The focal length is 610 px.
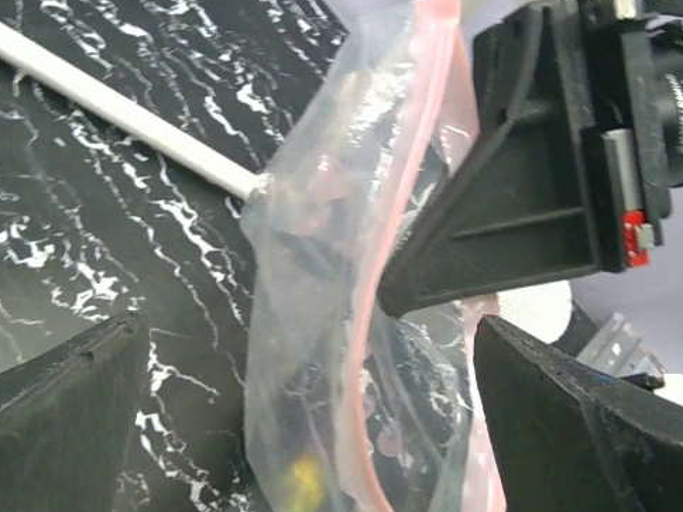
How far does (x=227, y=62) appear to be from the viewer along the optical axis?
677mm

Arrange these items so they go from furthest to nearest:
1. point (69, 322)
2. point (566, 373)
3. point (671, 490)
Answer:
point (69, 322)
point (566, 373)
point (671, 490)

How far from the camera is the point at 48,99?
1.732 ft

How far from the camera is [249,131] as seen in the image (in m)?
0.637

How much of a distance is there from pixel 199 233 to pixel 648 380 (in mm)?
398

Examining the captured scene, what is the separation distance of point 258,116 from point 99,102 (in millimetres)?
179

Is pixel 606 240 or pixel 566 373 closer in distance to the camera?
pixel 566 373

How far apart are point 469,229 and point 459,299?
2.6 centimetres

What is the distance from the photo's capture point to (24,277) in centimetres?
43.7

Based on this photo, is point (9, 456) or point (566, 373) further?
point (566, 373)

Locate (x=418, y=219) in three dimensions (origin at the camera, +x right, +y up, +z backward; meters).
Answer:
(0.029, 0.014, -0.231)

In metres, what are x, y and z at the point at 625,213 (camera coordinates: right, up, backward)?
(0.099, 0.015, -0.216)

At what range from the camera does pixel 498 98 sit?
22.7 centimetres

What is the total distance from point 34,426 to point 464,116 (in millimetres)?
189

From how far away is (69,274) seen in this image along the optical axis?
17.96 inches

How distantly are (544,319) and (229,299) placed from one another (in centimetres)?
31.4

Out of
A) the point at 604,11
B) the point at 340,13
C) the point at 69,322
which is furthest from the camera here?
the point at 340,13

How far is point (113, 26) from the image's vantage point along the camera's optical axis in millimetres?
614

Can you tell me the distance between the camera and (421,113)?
0.654 ft

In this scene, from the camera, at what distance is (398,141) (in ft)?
0.653

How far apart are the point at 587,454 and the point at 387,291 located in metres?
0.141

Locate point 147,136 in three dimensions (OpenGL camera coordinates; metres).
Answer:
(-0.175, 0.108, -0.542)

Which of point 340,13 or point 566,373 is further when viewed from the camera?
point 340,13
